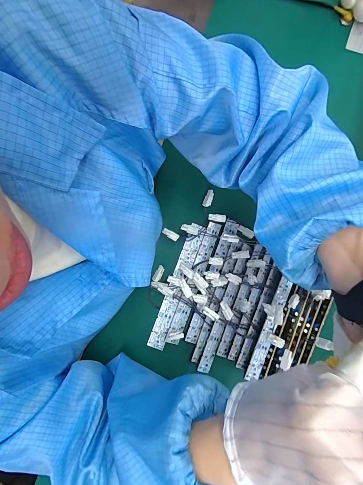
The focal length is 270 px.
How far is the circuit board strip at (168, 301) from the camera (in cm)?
39.3
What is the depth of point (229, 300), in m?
0.37
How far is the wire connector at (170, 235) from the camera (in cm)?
39.3
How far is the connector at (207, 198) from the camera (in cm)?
39.2
